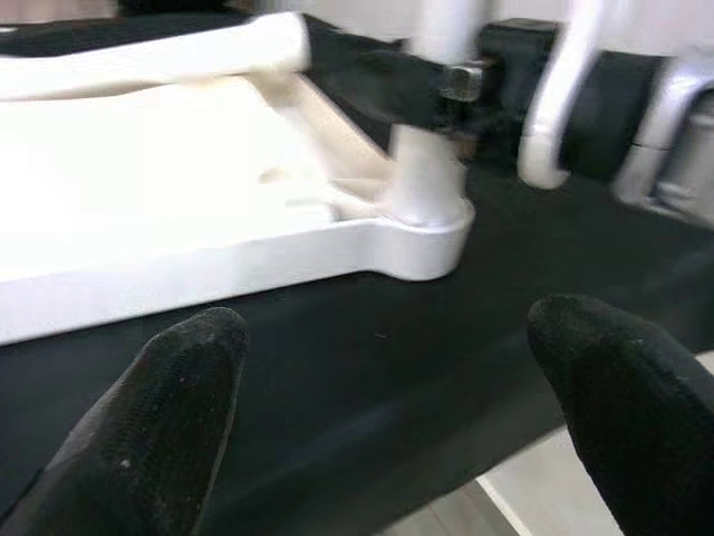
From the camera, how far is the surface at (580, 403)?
~8.0 cm
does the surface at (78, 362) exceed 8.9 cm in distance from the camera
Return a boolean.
true
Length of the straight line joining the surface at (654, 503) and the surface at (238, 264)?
~19.2 cm
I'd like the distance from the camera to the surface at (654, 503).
~6.5 cm
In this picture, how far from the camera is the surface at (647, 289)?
~26.4 cm
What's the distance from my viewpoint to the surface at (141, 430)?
~6.0 cm
